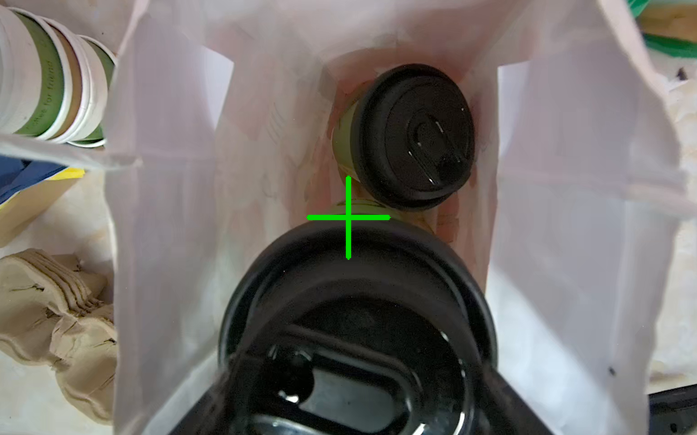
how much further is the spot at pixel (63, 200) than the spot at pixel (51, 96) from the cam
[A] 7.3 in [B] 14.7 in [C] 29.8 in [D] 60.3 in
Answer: [A] 7.3 in
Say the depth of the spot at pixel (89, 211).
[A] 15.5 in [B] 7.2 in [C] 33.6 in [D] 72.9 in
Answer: [A] 15.5 in
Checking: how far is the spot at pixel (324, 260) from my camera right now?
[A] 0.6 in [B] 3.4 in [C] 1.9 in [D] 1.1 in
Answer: [B] 3.4 in
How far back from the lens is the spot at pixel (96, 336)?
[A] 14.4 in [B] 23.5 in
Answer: [A] 14.4 in
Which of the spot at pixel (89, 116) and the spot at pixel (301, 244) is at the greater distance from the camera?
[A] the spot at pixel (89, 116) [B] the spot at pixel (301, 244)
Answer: [A] the spot at pixel (89, 116)
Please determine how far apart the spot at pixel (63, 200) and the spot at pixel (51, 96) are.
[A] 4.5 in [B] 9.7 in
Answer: [B] 9.7 in
